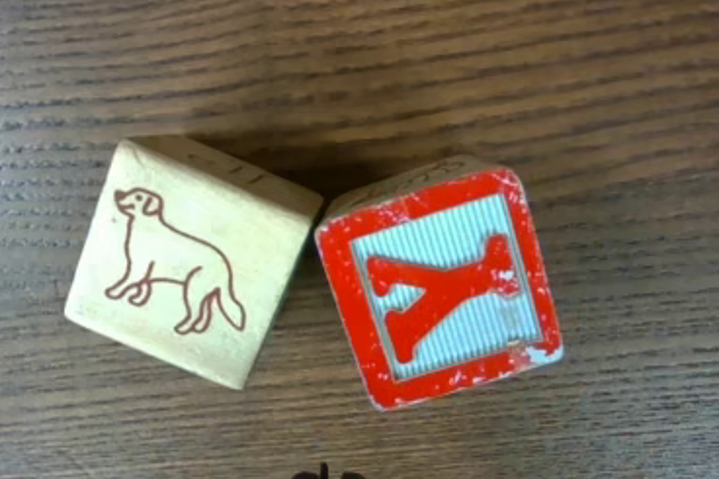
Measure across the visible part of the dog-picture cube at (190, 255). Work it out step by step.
True size ≈ 3.0 cm
Endpoints: (93, 214), (283, 294)
Size in pixels = √((283 − 93)² + (294 − 214)²) = 206 px
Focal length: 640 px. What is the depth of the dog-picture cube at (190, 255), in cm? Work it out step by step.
Depth = focal length × true size ÷ size in pixels = 640 × 3.0 ÷ 206 = 9.3 cm
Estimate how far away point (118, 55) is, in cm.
11.5
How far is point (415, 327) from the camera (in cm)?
9.2
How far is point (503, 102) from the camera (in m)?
0.113
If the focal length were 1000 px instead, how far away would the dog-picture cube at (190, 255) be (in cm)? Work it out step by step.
Depth = focal length × true size ÷ size in pixels = 1000 × 3.0 ÷ 206 = 14.6 cm
